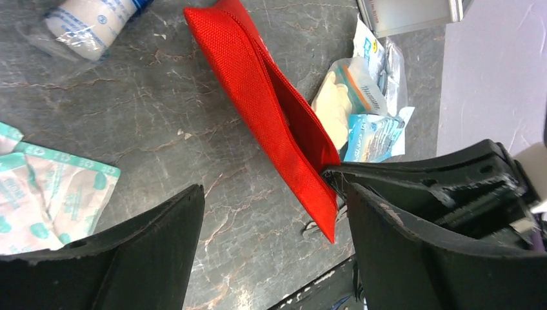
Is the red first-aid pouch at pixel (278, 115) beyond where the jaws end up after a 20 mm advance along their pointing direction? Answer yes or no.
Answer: Yes.
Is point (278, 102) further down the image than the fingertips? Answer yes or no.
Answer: No.
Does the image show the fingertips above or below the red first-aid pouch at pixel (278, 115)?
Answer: Below.
